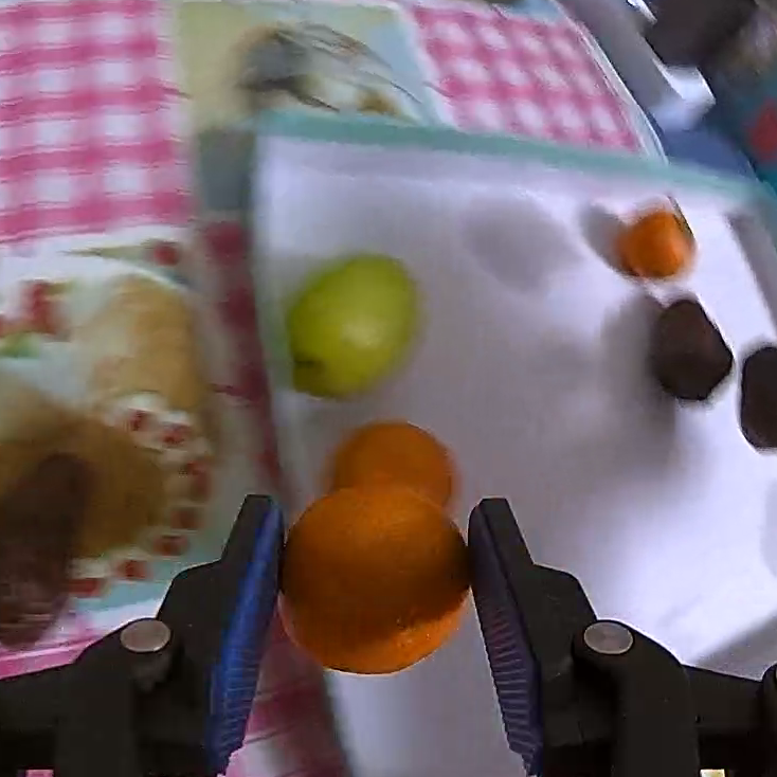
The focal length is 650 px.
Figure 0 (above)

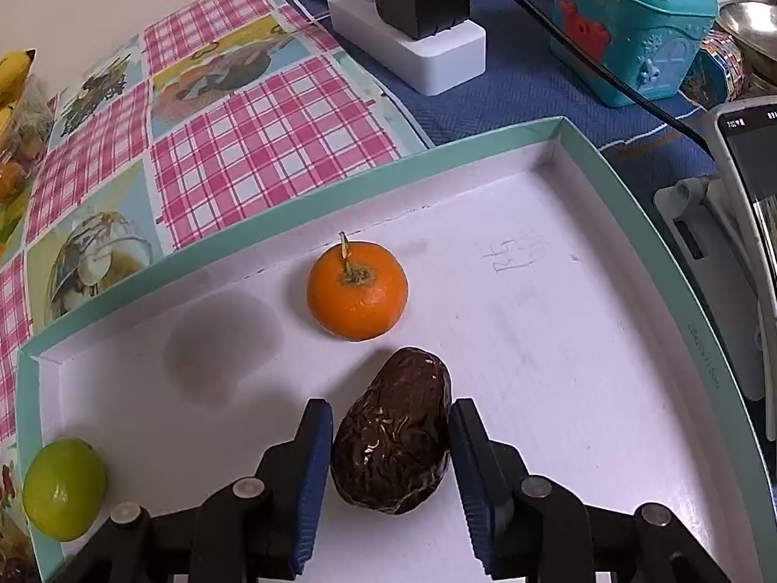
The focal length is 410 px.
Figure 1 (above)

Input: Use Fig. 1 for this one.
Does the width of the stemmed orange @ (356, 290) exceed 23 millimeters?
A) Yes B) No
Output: A)
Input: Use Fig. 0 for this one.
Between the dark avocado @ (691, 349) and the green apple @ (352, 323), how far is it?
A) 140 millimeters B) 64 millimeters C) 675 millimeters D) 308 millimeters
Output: A)
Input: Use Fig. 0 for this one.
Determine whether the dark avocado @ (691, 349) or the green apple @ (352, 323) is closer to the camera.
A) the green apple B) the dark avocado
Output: A)
